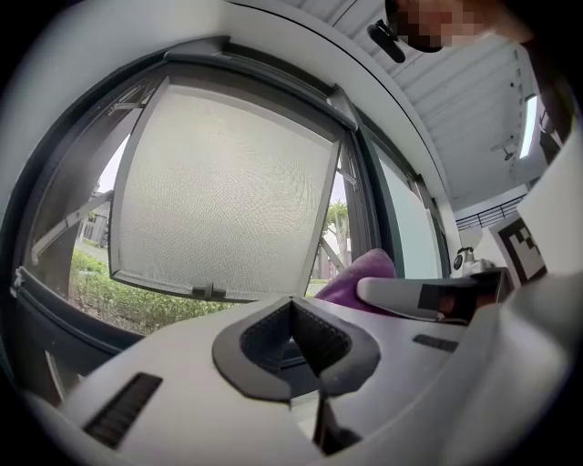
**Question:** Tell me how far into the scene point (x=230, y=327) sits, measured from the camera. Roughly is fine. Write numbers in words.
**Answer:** six centimetres

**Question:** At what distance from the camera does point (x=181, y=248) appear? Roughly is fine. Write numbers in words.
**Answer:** thirty-seven centimetres

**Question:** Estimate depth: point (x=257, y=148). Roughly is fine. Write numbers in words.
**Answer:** forty-three centimetres

